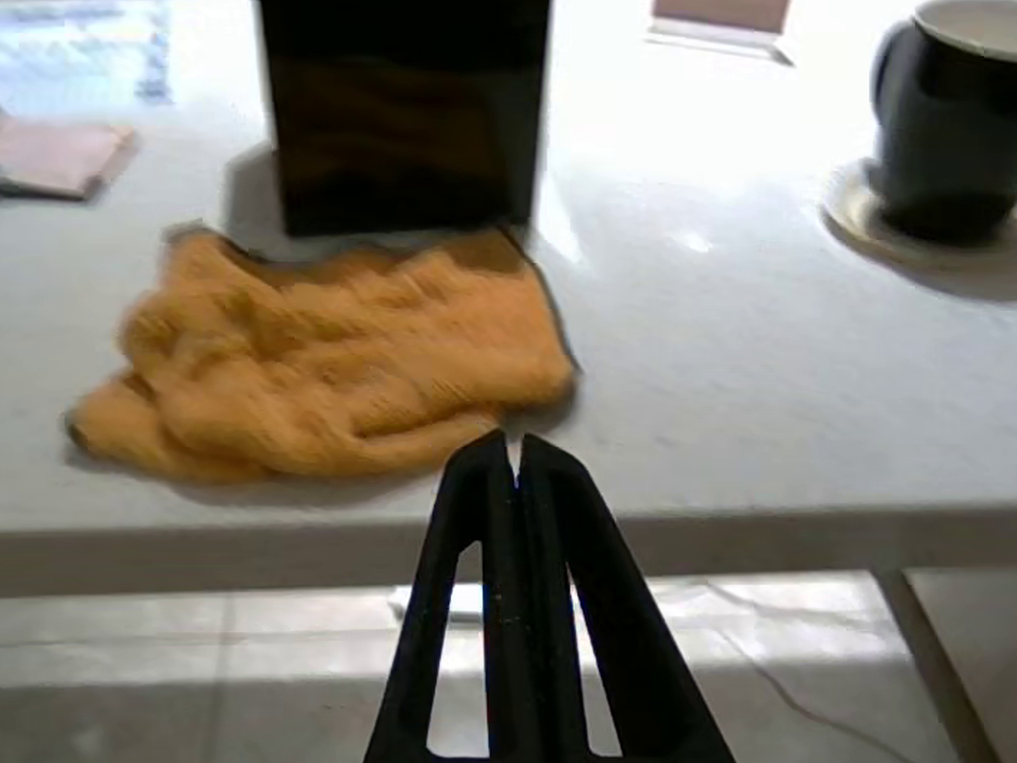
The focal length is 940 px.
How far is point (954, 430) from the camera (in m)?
0.380
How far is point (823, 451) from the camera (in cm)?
37.1
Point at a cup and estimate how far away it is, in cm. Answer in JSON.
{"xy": [990, 68], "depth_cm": 41.6}
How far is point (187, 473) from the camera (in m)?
0.348
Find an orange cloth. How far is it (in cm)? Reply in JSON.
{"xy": [339, 365], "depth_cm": 36.4}
